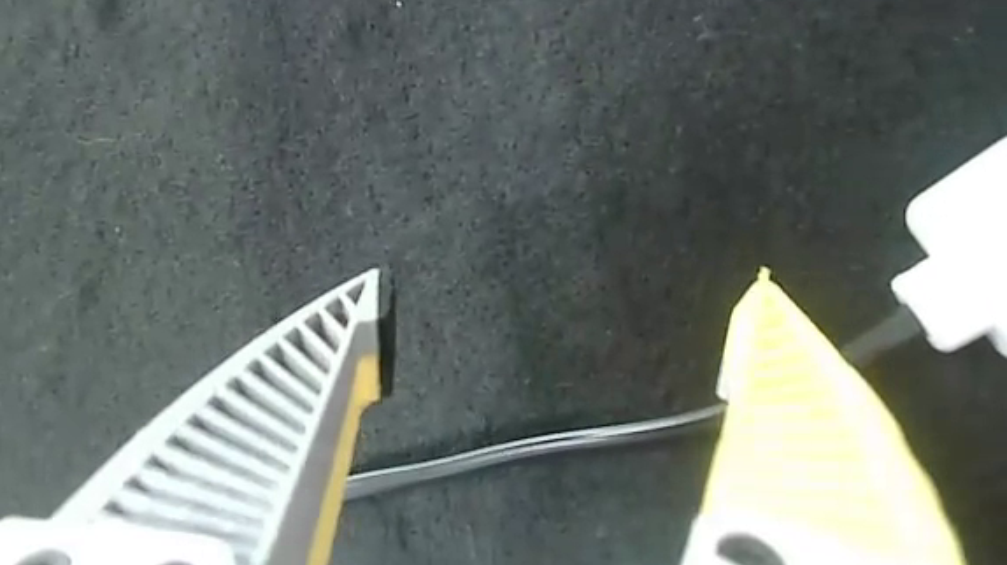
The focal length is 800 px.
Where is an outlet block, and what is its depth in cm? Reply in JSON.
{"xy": [964, 243], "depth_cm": 11.5}
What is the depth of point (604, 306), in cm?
14.1
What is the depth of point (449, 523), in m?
0.148
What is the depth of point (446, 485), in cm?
14.9
